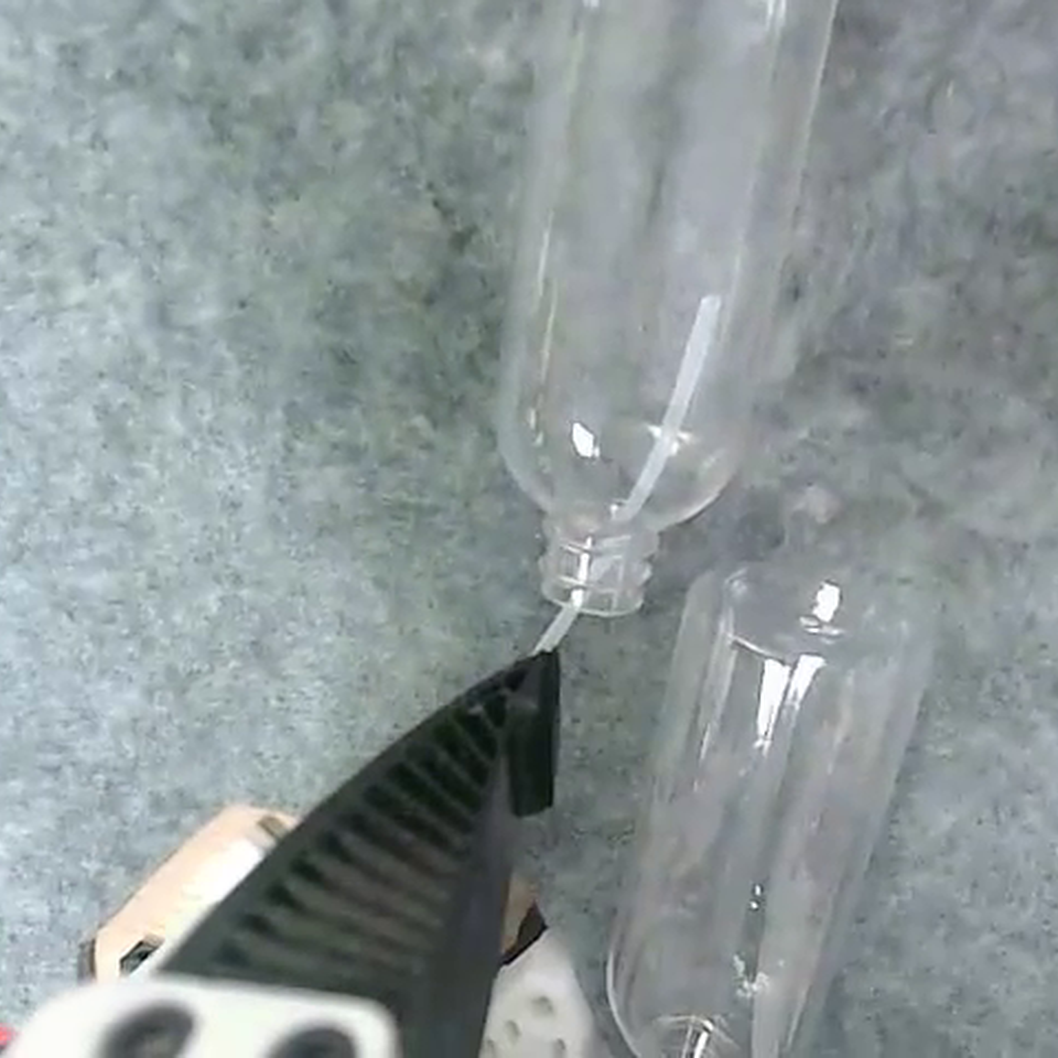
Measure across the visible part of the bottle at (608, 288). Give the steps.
Actual size ≈ 4.9 cm
Edges: (516, 273), (772, 317)
Size in the image = √((772 − 516)² + (317 − 273)²) = 260 px
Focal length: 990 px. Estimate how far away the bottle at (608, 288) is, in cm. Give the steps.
Distance from the camera = focal length × actual size ÷ size in the image = 990 × 4.9 ÷ 260 = 18.7 cm
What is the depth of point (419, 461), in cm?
20.2
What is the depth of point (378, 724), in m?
0.218
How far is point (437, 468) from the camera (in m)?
0.201
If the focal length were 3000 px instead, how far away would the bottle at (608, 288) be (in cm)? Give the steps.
Distance from the camera = focal length × actual size ÷ size in the image = 3000 × 4.9 ÷ 260 = 56.5 cm
